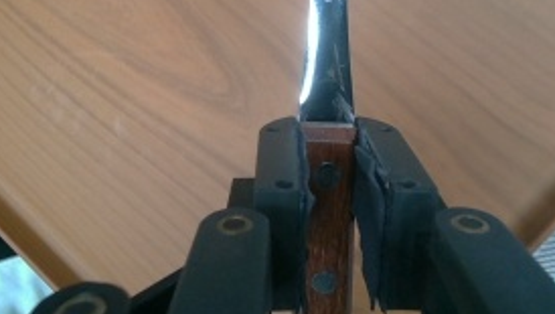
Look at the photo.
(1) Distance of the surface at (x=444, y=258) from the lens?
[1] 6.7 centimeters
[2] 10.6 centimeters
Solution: 1
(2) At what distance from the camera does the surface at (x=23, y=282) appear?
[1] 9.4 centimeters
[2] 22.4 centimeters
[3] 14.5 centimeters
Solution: 2
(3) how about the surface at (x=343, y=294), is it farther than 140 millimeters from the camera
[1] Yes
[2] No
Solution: 2
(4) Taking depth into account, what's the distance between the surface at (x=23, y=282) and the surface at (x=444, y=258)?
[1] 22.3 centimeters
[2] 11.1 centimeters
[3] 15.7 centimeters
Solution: 1
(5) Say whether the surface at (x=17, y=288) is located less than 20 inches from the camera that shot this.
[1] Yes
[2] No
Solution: 1
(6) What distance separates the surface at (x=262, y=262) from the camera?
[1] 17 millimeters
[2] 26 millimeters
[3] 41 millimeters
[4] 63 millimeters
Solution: 4
